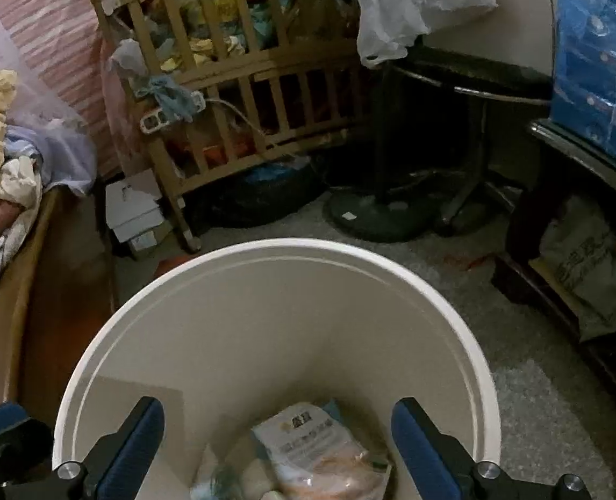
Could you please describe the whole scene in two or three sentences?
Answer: A pale, round, open bin fills the foreground, with some packaging inside it and dark gripper fingers at its near edge. Behind it is a cluttered room with a slatted wooden crib, a dark chair base and a dark piece of furniture holding blue boxes. Fabrics are piled on the left, near a pink striped cloth.
How much farther away does the wooden crib at 249,94 sit than the floor at 539,417 (millimeters)? Answer in JSON.
Answer: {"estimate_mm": 357}
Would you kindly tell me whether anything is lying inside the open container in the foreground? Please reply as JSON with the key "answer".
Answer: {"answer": "yes"}
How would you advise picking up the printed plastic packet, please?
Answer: Pinch a loose edge of the plastic gently and lift it slowly so that it does not tear.
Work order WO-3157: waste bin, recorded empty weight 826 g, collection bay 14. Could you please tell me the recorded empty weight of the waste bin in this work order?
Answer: 826 g
please estimate depth for the white bucket at 458,320
Measure in millimeters. Answer in JSON.
Answer: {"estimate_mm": 180}
how far away is the surface at 184,290 from the white bucket at 458,320
Measure in millimeters. Answer in JSON.
Answer: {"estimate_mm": 196}
